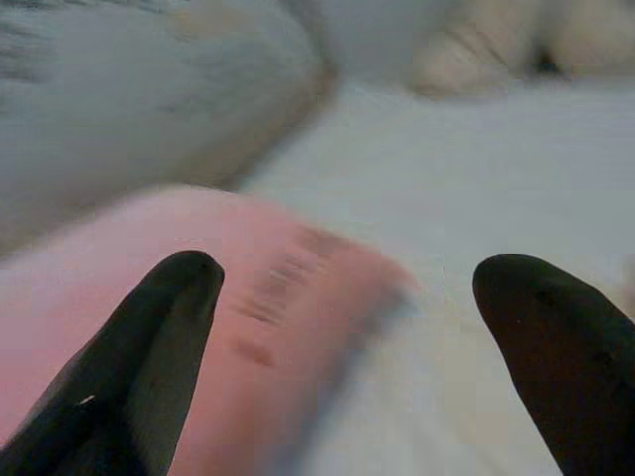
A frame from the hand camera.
point (100, 128) depth from viewpoint (cm) = 40.1
deeper of point (626, 325) and point (24, 20) = point (24, 20)
point (389, 335) minus point (515, 291) depth (cm) = 24.8
proximity winner point (581, 434) vs point (190, 92) = point (581, 434)
dist point (190, 92) to point (515, 291) (cm) = 52.2
line length point (100, 128) to point (24, 20) (cm) = 10.4
direct distance point (626, 325)–point (581, 434) (cm) = 2.0
